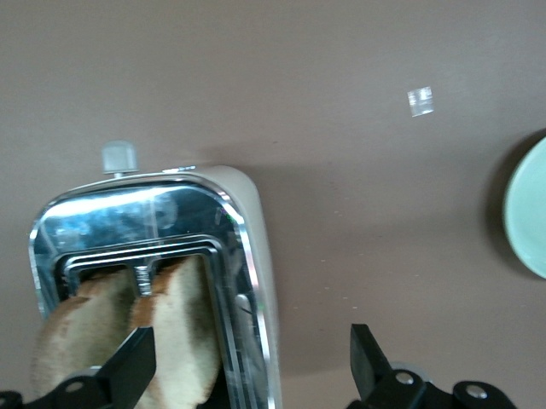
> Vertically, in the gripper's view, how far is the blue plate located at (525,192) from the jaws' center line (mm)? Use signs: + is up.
61
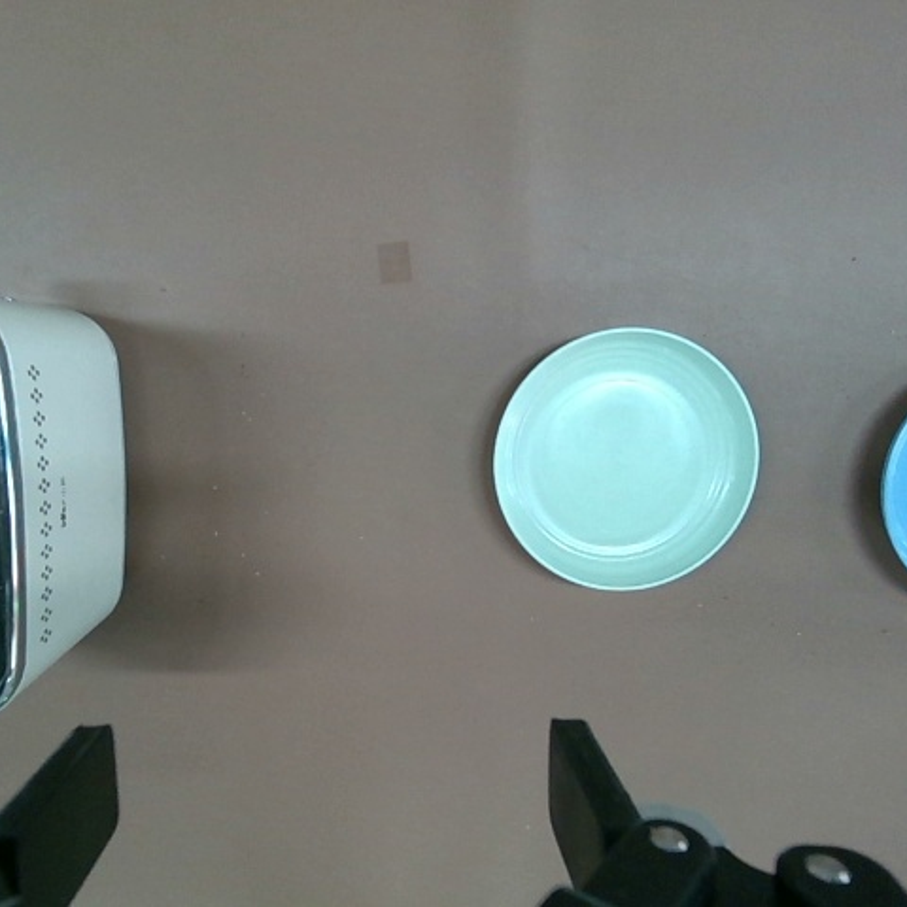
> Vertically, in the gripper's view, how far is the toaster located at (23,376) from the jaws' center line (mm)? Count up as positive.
88
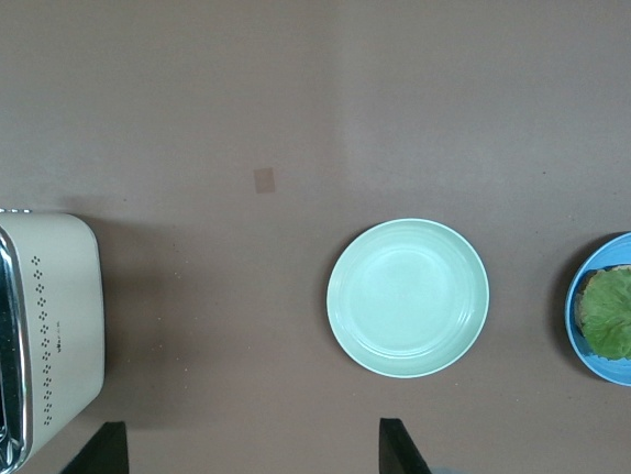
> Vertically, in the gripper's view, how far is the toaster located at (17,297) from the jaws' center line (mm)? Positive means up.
19
